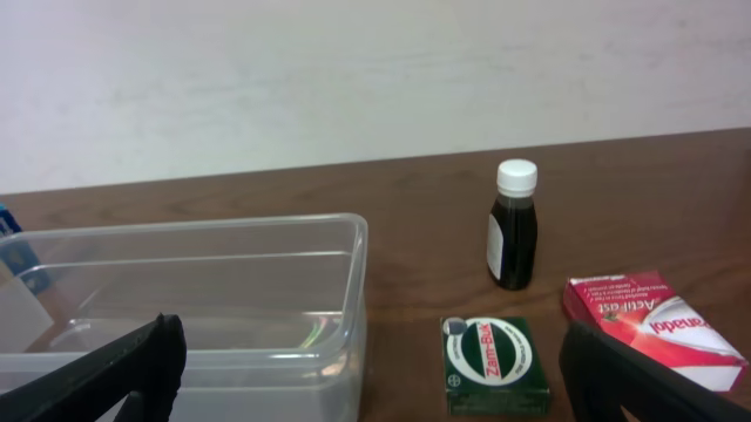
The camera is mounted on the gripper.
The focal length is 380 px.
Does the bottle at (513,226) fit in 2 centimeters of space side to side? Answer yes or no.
no

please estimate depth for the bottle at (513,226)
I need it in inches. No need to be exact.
12 inches

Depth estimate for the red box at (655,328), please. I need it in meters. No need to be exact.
0.25 meters

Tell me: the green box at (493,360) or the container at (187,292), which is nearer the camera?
the green box

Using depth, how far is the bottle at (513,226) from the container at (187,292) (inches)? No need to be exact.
11 inches

